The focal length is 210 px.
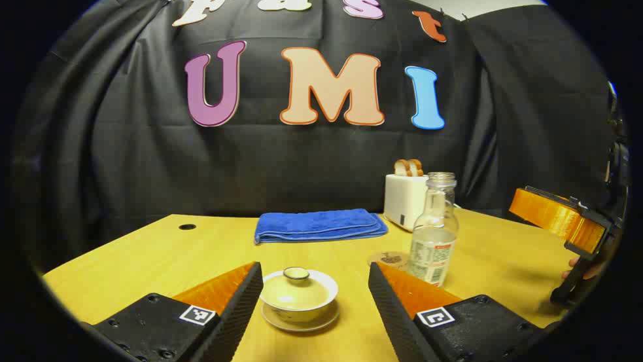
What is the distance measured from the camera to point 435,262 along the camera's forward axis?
0.199 m

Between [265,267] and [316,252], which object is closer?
[265,267]

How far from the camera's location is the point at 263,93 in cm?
59.3

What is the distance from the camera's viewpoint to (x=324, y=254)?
40.8cm

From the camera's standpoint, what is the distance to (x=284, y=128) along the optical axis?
2.065 ft

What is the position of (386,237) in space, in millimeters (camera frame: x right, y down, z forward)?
(162, 160, 483)

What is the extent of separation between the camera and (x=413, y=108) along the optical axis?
0.662m

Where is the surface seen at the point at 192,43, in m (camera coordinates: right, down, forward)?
(-0.498, -0.602, 0.523)

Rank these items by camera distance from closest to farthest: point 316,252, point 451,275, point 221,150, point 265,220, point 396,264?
point 451,275 < point 396,264 < point 316,252 < point 265,220 < point 221,150

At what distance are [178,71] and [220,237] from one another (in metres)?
0.683

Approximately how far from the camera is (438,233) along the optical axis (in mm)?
204

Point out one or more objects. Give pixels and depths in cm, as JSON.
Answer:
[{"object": "yellow wooden counter", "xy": [162, 250], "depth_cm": 33.4}, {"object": "pale ceramic teacup", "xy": [299, 294], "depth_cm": 17.4}]

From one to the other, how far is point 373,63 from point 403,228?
0.627 metres

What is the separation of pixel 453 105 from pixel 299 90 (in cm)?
60.2

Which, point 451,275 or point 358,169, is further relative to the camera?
point 358,169

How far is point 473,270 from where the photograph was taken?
0.262 metres

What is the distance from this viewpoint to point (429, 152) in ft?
2.258

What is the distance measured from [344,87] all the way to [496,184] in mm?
683
